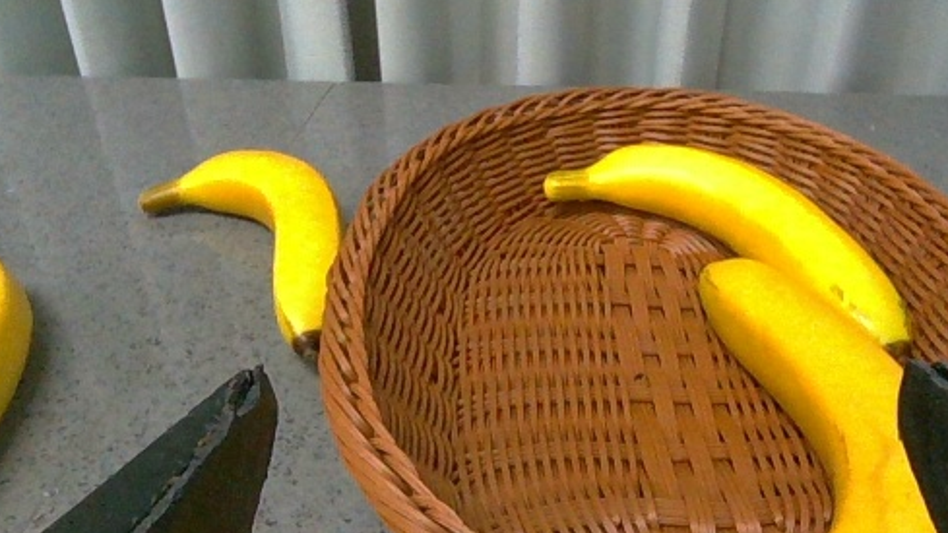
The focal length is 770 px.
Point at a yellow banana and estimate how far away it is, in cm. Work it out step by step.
Position in the image: (718, 192)
Opposite edges: (600, 160), (895, 288)
Apparent size = √((895 − 600)² + (288 − 160)²) = 322 px
Actual size ≈ 15.8 cm
Distance = focal length × actual size / apparent size = 770 × 15.8 / 322 = 37.8 cm
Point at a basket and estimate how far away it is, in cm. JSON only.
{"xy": [545, 419], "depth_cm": 29.5}
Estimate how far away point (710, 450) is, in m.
0.281
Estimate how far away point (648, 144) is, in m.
0.424
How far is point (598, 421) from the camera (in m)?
0.294
